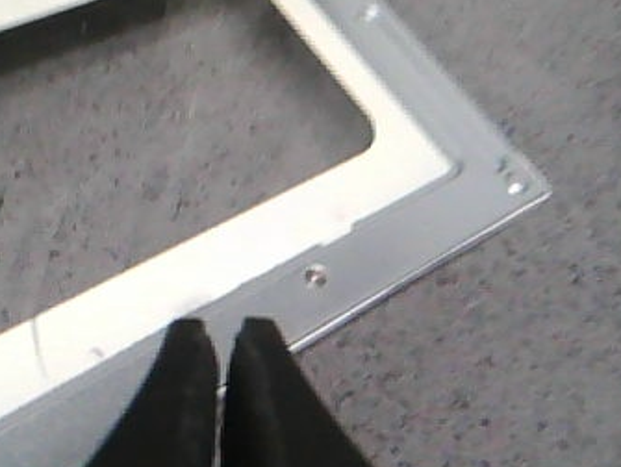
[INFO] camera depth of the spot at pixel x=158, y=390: 9.4 cm
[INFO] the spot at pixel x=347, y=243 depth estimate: 25.5 cm
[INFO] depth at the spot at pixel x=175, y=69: 31.9 cm
